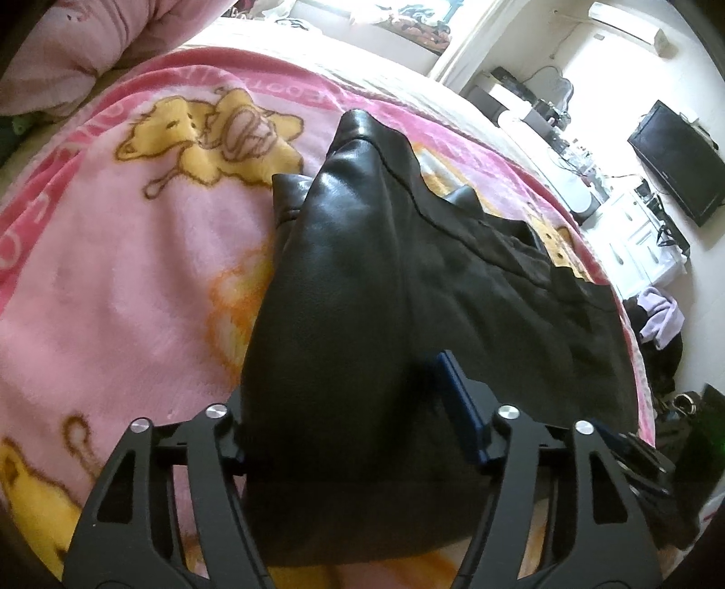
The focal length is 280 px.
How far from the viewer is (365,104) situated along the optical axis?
1.320 feet

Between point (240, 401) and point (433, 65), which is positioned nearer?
point (240, 401)

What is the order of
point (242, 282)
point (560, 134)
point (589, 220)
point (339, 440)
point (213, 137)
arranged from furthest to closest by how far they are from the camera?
point (560, 134) → point (589, 220) → point (213, 137) → point (242, 282) → point (339, 440)

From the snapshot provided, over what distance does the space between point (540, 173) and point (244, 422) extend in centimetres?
196.1

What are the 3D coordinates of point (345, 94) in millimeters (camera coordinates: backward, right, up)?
(-400, -28, 338)

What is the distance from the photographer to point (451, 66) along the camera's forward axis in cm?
178.6

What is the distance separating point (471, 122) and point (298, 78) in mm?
675

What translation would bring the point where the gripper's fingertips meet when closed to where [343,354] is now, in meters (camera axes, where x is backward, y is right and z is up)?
(0.039, -0.006, 0.013)

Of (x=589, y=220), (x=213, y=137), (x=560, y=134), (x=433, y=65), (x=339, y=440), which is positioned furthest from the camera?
(x=433, y=65)

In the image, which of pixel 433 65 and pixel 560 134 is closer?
pixel 560 134

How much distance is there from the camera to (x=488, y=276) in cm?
18.1

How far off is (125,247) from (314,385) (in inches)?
5.68

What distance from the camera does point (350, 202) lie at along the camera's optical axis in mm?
118

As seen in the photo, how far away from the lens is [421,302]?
135mm

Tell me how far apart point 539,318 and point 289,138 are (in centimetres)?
28.4

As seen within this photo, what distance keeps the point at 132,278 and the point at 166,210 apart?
55 millimetres

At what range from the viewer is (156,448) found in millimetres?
53

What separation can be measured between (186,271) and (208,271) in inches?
0.50

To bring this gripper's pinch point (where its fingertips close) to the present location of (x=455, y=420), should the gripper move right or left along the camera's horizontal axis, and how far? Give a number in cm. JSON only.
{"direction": "right", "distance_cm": 3.2}

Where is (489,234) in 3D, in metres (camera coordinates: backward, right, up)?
(-0.211, 0.106, 0.045)

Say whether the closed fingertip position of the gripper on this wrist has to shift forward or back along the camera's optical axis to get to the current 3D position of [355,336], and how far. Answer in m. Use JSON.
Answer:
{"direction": "back", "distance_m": 0.034}

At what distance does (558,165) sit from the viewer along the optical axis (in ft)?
4.152

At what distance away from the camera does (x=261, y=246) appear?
0.541 ft

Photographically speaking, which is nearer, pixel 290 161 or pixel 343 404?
pixel 343 404

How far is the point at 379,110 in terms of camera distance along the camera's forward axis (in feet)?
1.339

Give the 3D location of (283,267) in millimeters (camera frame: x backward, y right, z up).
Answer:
(-99, -28, 8)

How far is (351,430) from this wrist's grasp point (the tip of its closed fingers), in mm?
49
